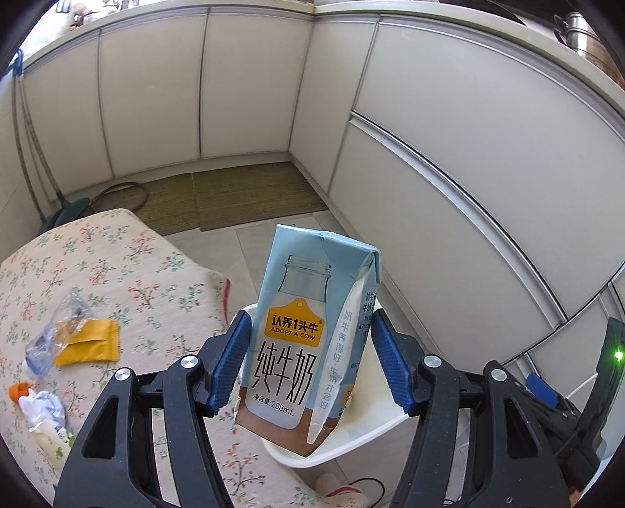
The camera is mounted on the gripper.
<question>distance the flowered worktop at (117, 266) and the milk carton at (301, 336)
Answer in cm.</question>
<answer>37.3 cm</answer>
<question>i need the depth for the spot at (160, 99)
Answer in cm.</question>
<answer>60.1 cm</answer>
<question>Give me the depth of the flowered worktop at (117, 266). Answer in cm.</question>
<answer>30.2 cm</answer>
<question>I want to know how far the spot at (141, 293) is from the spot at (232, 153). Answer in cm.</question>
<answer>82.3 cm</answer>
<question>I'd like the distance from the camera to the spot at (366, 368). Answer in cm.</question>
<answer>39.4 cm</answer>
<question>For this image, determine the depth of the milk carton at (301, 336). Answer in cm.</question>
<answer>10.5 cm</answer>
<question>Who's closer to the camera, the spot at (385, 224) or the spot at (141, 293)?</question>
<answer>the spot at (141, 293)</answer>
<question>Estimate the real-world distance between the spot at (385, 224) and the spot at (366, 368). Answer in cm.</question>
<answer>37.3 cm</answer>
